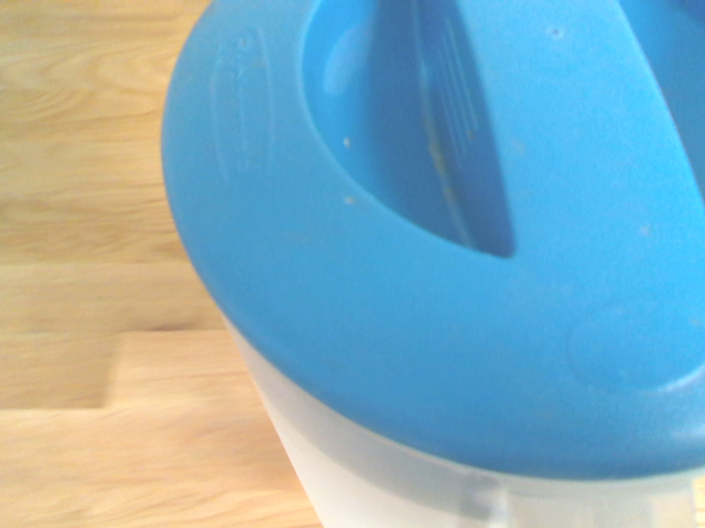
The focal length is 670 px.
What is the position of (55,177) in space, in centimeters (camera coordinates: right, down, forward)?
(-21.5, -5.8, 48.5)

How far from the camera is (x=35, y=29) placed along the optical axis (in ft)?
1.788

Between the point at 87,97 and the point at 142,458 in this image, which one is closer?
the point at 142,458

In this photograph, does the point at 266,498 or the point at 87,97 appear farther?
the point at 87,97

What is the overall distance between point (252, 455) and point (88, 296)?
0.512 feet

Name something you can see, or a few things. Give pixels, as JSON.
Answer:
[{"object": "blue lid", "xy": [441, 219]}]

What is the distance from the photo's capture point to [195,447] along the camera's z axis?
0.404m

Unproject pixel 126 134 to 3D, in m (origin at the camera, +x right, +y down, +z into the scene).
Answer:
(-0.170, -0.092, 0.501)

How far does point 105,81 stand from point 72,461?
11.27 inches

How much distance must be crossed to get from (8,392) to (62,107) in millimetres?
219

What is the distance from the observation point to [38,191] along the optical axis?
1.575 feet

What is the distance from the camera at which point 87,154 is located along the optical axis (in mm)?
494

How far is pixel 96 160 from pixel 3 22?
0.166 metres

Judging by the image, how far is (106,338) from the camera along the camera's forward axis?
43.6 cm

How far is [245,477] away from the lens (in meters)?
0.396

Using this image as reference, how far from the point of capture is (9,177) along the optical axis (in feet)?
1.592

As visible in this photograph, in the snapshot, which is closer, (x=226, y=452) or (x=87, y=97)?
(x=226, y=452)

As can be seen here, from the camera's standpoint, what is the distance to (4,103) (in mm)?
513
